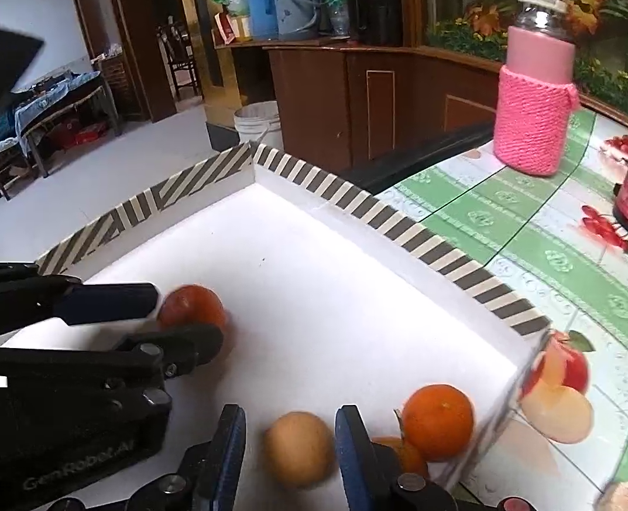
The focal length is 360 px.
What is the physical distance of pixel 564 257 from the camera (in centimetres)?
22.0

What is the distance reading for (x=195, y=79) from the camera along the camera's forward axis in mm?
3818

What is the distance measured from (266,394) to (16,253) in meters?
2.417

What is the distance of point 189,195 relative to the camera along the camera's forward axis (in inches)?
9.16

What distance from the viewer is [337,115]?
1.346 metres

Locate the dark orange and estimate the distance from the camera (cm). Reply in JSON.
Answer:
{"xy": [194, 309], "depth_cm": 15.2}

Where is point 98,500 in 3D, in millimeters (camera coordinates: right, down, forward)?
(-94, 102, 108)

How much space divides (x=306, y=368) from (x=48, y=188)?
318.5 centimetres

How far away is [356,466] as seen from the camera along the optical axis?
7.9 cm

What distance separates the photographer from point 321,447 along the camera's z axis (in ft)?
0.371

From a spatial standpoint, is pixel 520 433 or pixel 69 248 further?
pixel 69 248

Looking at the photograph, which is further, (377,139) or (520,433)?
(377,139)

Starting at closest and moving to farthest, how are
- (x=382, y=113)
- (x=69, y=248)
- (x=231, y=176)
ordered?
(x=69, y=248) < (x=231, y=176) < (x=382, y=113)

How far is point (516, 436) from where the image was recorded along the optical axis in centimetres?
13.1

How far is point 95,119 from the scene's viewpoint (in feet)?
10.371

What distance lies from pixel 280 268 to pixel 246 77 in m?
1.887

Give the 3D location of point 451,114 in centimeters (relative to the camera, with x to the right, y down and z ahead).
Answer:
(48.9, -52.0, 116.1)

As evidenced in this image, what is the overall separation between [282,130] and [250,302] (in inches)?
62.54

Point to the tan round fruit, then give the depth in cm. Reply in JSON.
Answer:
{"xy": [299, 450], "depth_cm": 11.0}
